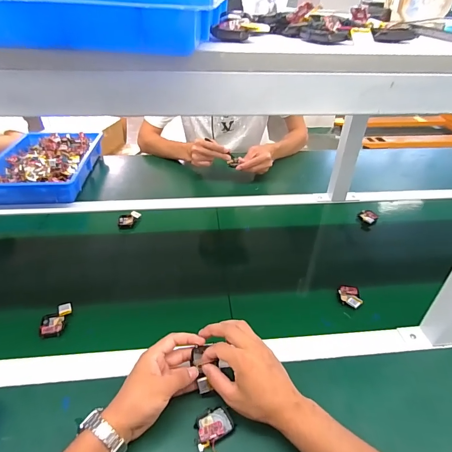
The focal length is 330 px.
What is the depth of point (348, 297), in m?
0.61
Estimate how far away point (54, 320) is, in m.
0.55
